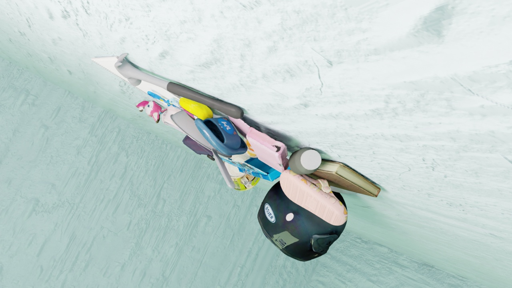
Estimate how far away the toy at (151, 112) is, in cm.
122.8
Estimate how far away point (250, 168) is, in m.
1.143
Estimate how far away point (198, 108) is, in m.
0.882
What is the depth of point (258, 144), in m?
0.878
